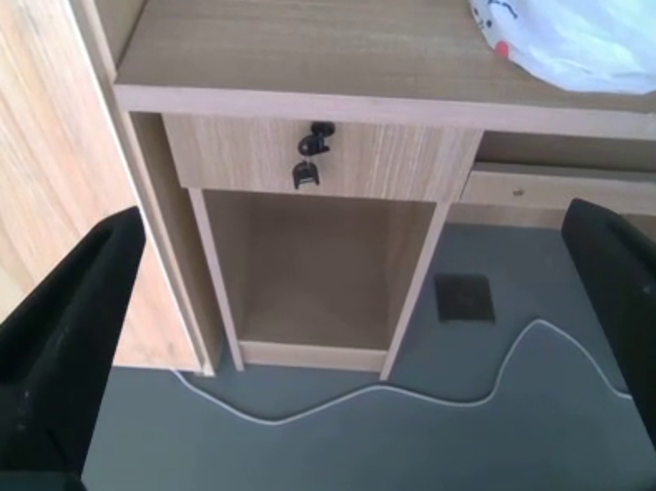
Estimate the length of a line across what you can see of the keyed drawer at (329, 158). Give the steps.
True span ≈ 27.1 cm
Edge pixels: (173, 151), (468, 166)
Apparent span = √((468 - 173)² + (166 - 151)²) = 295 px
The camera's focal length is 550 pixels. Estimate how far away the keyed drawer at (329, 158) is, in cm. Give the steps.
Depth = focal length · true span / apparent span = 550 · 27.1 / 295 = 50.5 cm
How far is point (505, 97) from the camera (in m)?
0.429
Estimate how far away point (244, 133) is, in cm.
47.4
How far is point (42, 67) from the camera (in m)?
0.416
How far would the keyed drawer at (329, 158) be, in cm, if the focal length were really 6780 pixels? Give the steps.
Depth = focal length · true span / apparent span = 6780 · 27.1 / 295 = 622.8 cm
